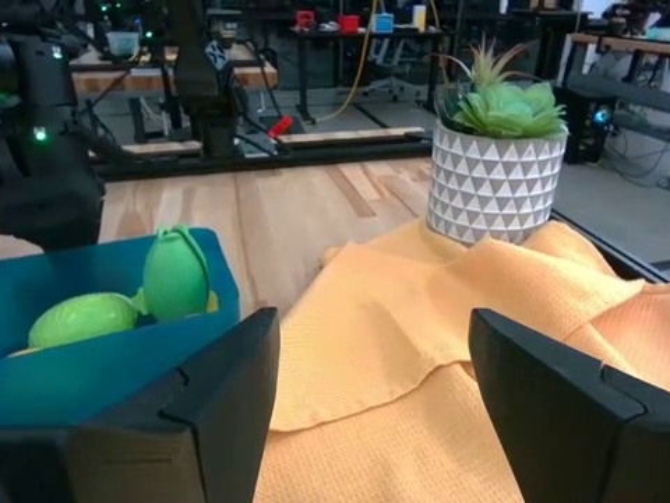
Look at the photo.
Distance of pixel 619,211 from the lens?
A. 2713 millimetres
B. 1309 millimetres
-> A
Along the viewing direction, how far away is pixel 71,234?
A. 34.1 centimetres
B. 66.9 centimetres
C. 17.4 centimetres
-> A
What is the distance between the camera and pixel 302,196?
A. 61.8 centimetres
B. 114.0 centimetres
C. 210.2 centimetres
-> A
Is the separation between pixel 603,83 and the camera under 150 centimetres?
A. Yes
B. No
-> B
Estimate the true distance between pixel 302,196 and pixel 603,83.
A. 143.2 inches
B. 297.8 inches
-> A
